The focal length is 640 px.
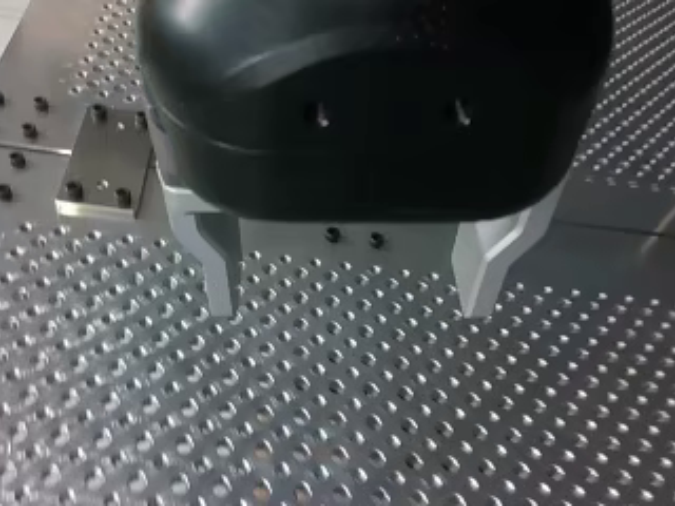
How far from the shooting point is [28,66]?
48.1 centimetres

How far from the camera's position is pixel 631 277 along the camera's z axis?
474 mm

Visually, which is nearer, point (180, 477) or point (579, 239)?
point (180, 477)

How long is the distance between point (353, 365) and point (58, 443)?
162 millimetres

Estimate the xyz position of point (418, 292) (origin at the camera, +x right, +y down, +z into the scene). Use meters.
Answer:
(0.053, 0.025, 0.420)

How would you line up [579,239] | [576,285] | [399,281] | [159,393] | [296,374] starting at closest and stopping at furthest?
1. [159,393]
2. [296,374]
3. [399,281]
4. [576,285]
5. [579,239]

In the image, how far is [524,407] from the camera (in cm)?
37.8

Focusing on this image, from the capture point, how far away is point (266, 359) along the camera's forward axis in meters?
0.361

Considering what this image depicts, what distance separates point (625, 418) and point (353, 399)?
0.166 meters

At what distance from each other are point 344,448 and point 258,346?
0.076 metres

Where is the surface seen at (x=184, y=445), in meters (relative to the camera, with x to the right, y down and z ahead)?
(-0.078, 0.099, 0.322)

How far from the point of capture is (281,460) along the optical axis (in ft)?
1.062

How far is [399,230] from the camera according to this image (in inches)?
17.84

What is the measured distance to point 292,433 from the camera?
1.099 ft

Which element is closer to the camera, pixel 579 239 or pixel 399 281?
pixel 399 281

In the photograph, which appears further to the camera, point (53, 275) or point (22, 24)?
point (22, 24)

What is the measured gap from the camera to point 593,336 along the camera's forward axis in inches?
16.80

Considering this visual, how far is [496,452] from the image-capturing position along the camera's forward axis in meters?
0.357

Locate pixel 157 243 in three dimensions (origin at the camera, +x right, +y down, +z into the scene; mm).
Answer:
(-114, -6, 400)

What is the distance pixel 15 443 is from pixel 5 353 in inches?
2.09

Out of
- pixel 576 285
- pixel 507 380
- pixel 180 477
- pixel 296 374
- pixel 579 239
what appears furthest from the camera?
pixel 579 239

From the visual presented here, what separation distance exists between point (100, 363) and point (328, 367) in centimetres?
12.6

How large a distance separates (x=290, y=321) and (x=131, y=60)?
0.274m
